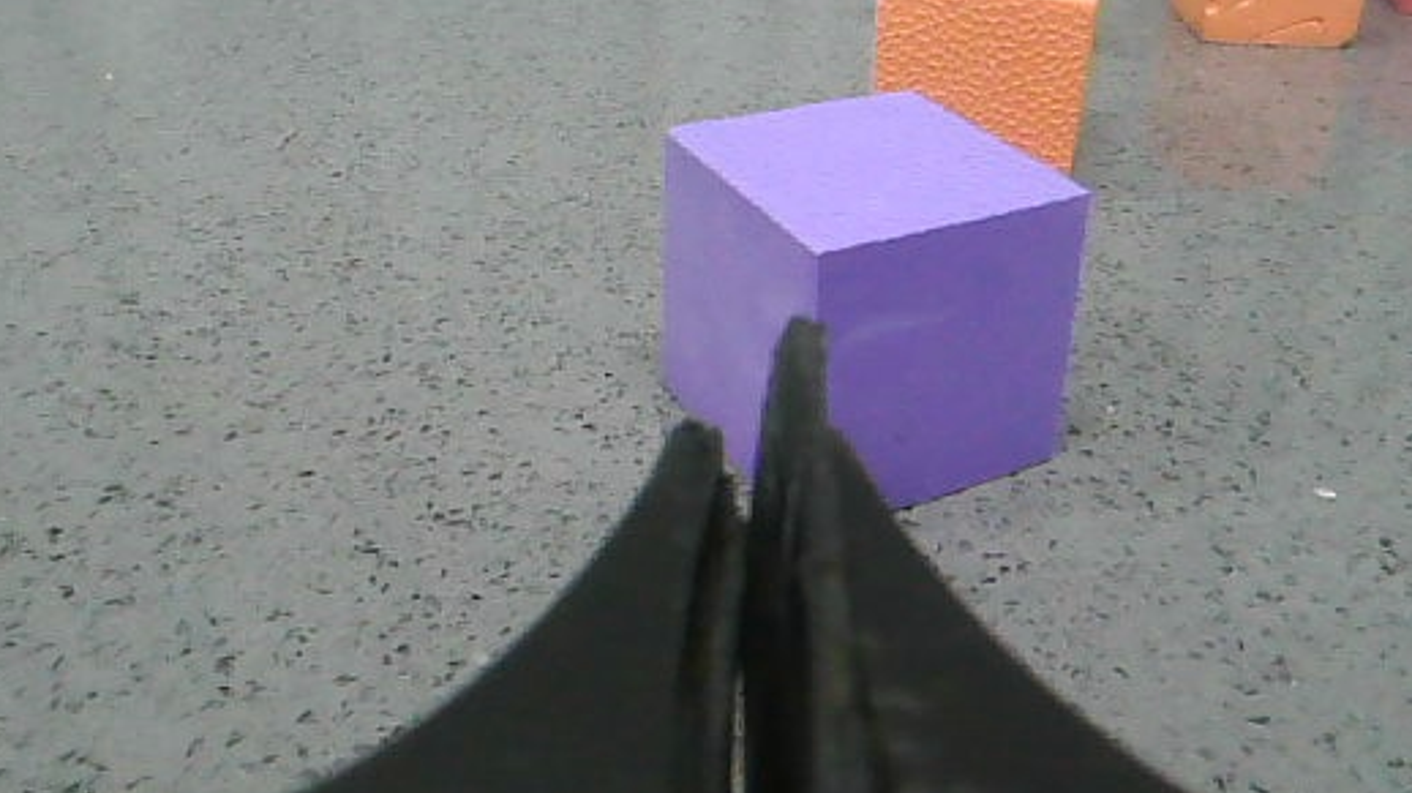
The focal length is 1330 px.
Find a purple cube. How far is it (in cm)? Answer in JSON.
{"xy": [873, 216], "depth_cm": 23.1}
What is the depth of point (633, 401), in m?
0.281
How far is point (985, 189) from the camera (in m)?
0.244
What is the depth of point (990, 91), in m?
0.374
